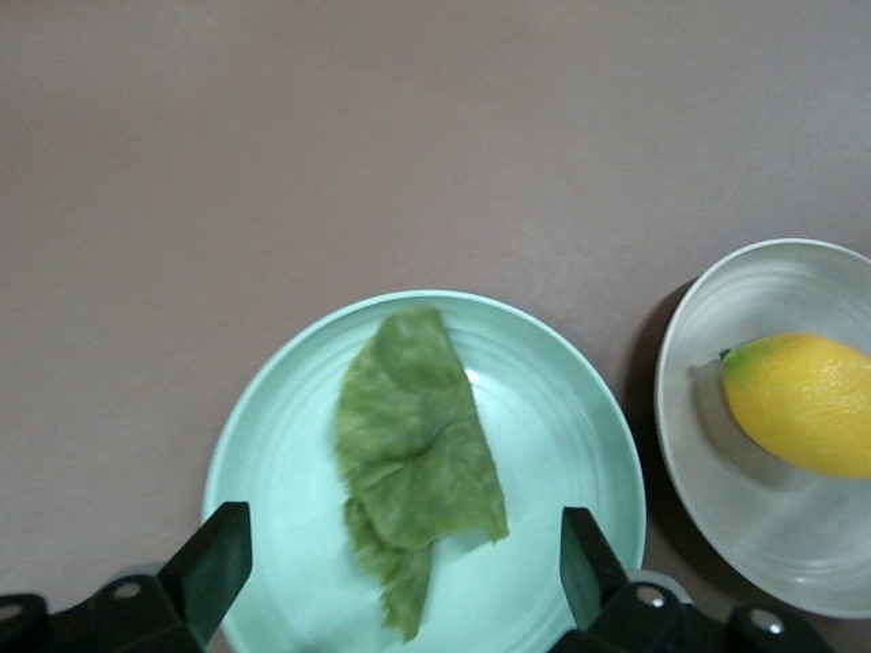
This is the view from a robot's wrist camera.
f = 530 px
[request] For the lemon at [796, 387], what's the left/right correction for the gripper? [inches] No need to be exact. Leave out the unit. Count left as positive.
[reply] -7
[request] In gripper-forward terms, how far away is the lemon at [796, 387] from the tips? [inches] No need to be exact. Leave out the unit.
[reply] 3
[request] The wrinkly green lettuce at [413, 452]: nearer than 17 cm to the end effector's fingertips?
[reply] Yes
